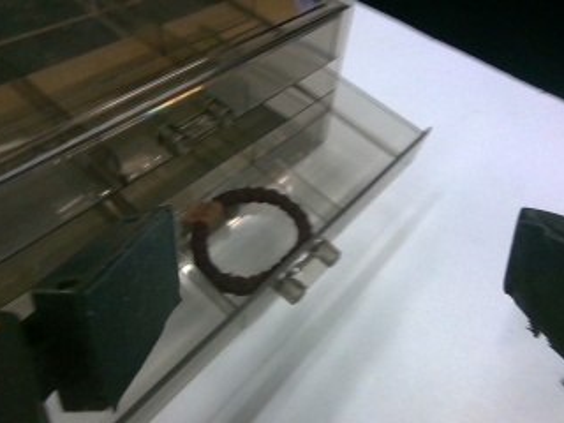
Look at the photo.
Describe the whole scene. A see-through drawer unit stands on a white surface, with one drawer pulled out and a dark brown ring-shaped band lying inside it. Dark gripper fingers show at the left and right edges of the view. The background at the top right corner is dark.
Work out how far pixel column 117, row 191 is from the point at column 307, row 268. Give it in cm. 8.7 cm
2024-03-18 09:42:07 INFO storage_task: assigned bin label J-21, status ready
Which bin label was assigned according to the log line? J-21
distance from camera to pixel column 89, row 122? Give it in cm. 14.0 cm
Depth of the point at column 307, row 268 from the viewer? Give it in cm. 17.2 cm
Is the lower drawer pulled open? Yes, the lower drawer is pulled open.
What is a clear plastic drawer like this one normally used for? It is normally used for storing and organizing small items.
